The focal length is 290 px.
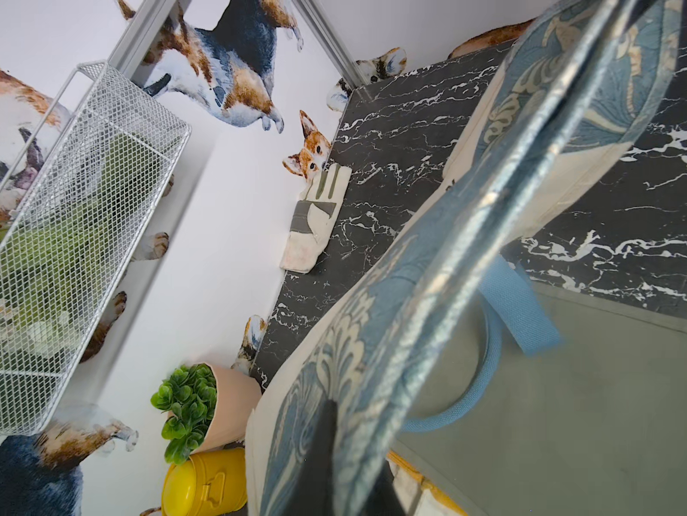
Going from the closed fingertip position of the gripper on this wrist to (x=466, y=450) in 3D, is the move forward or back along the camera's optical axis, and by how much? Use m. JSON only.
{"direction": "forward", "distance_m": 0.231}

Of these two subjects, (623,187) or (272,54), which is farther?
(272,54)

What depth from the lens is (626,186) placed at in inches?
14.22

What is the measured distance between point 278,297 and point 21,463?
1.404 feet

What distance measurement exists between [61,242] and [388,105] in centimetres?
63.6

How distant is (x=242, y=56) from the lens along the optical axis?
22.52 inches

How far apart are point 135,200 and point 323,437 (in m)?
0.407

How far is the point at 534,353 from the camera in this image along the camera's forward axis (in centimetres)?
32.0

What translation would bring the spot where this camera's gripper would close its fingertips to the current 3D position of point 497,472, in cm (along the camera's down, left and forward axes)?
(16.1, -16.0, 20.8)

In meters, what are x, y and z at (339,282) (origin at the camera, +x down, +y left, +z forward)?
(0.045, 0.008, 0.567)

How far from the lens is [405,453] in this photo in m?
0.364

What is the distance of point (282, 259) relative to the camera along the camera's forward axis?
2.234 feet

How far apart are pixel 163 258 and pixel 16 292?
0.707 ft

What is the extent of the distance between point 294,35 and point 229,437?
785 mm

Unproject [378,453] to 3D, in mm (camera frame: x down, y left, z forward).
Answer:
(44, -8, 70)

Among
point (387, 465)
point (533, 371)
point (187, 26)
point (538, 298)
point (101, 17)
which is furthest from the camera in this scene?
point (187, 26)

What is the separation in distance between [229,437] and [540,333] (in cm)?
49.5

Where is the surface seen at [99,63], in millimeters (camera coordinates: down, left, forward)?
(-218, 291, 342)

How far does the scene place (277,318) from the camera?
0.636m

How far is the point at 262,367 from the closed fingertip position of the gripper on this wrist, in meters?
0.567

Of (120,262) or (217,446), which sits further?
(217,446)

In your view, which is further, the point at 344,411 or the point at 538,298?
the point at 538,298

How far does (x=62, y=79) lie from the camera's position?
391 mm

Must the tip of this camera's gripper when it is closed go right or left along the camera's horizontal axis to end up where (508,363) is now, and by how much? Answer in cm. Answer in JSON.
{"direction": "right", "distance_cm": 18.8}

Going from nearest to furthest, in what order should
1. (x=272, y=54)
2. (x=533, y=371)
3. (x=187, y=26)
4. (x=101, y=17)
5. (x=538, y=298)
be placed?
(x=533, y=371) → (x=538, y=298) → (x=101, y=17) → (x=187, y=26) → (x=272, y=54)

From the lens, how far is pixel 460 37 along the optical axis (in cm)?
61.9

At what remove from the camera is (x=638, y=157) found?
1.195ft
